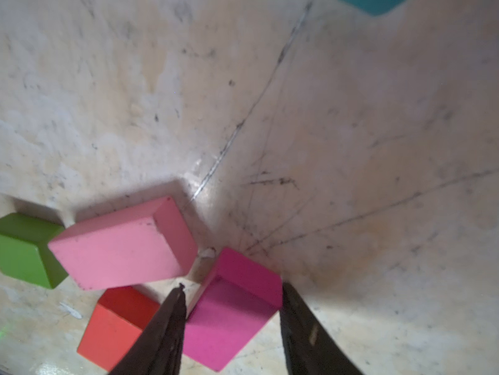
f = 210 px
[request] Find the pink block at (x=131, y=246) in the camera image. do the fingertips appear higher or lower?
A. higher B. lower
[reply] B.
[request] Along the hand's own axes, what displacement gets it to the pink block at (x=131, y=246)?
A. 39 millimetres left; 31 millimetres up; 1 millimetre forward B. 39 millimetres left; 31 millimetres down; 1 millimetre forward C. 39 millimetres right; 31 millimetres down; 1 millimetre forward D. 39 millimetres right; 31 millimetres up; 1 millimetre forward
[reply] A.
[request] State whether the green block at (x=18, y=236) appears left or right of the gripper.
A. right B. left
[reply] B.
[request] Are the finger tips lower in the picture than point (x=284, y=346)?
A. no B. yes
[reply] A.
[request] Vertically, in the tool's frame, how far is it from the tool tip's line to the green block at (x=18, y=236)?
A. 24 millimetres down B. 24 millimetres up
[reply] B.
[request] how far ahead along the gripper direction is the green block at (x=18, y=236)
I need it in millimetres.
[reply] 14 millimetres
